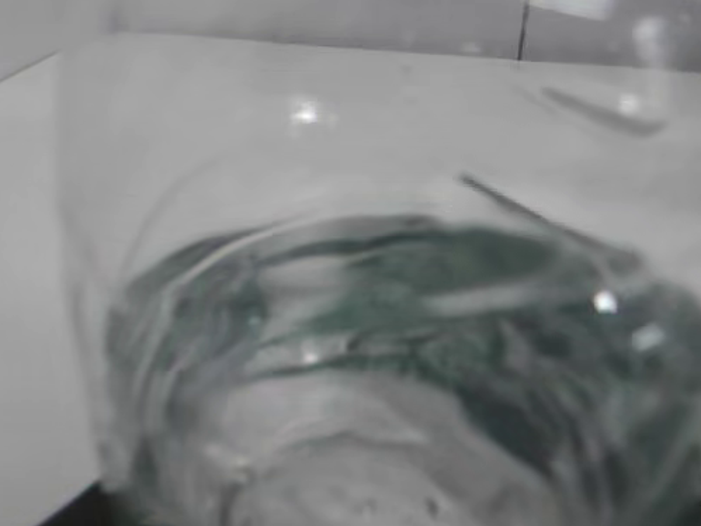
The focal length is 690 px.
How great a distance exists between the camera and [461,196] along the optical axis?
0.370 metres

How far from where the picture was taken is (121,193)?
0.363m

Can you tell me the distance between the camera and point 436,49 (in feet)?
2.143

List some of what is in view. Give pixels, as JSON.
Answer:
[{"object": "bottle", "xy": [417, 343]}]

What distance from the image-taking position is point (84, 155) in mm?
405

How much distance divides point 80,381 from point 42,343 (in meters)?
0.028

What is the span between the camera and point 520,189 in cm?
38.2

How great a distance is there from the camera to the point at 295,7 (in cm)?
64.5

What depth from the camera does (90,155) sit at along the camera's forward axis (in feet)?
1.324

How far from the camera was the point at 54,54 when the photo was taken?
23.09 inches

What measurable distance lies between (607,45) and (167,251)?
0.506 metres

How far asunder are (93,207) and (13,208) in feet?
0.132

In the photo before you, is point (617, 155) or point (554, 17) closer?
point (617, 155)

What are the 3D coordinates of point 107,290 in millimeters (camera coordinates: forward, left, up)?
(288, 100, -11)

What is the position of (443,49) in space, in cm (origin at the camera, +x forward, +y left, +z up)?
(65.3, -8.9, 20.4)

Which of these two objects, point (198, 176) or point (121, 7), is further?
point (121, 7)

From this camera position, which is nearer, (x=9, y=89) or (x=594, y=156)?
(x=594, y=156)

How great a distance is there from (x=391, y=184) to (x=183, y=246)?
12.2cm
